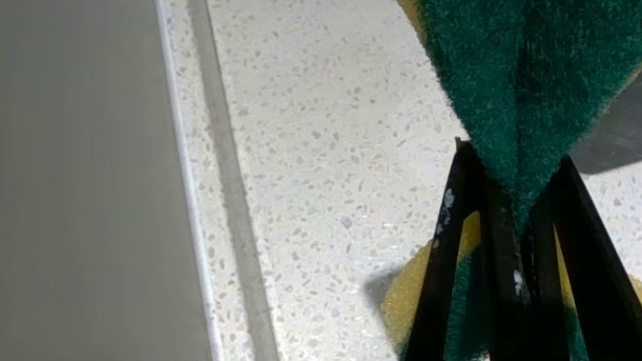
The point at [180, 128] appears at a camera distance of 29.3 cm.
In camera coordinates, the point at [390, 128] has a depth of 32.7 cm.
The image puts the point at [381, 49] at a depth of 34.7 cm.
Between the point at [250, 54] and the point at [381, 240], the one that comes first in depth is the point at [381, 240].
